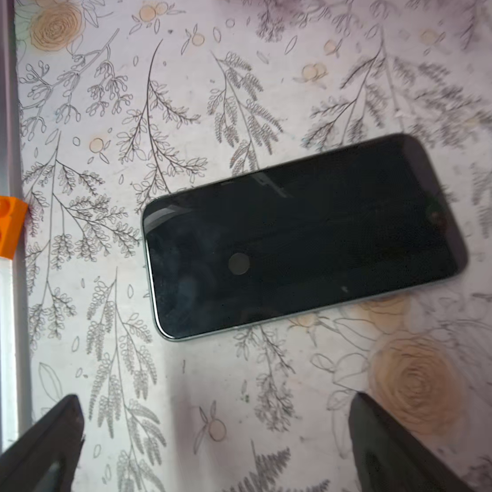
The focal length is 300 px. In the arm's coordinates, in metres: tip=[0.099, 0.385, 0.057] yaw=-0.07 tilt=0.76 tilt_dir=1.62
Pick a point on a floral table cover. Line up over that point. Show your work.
Floral table cover: pixel (183, 86)
Spot straight below the gripper: (222, 388)
Offset right in the picture ≈ -0.023 m
Offset up in the picture ≈ 0.160 m
Picture right, in the arm's axes = (cos(yaw), sin(yaw)) = (cos(-0.07), sin(-0.07)) = (0.998, -0.070)
Picture up, in the arm's axes = (-sin(yaw), cos(yaw)) = (0.070, 0.998)
Move = offset right × picture right + offset up × picture up = -0.023 × (0.998, -0.070) + 0.160 × (0.070, 0.998) = (-0.012, 0.161) m
New position = tip + move = (0.099, 0.385) + (-0.012, 0.161) = (0.087, 0.546) m
Length of the move = √((-0.012)² + 0.161²) = 0.161 m
Lined up to begin with (within 0.02 m)? 0.161 ≥ 0.02, so no
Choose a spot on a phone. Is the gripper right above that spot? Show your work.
Phone: pixel (327, 229)
Spot straight below the gripper: (222, 388)
Offset right in the picture ≈ 0.052 m
Offset up in the picture ≈ 0.068 m
Picture right, in the arm's axes = (cos(yaw), sin(yaw)) = (cos(-0.07), sin(-0.07)) = (0.998, -0.070)
Picture up, in the arm's axes = (-sin(yaw), cos(yaw)) = (0.070, 0.998)
Move = offset right × picture right + offset up × picture up = 0.052 × (0.998, -0.070) + 0.068 × (0.070, 0.998) = (0.057, 0.064) m
New position = tip + move = (0.099, 0.385) + (0.057, 0.064) = (0.156, 0.449) m
Length of the move = √(0.057² + 0.064²) = 0.086 m
Lined up (within 0.02 m)? 0.086 ≥ 0.02, so no
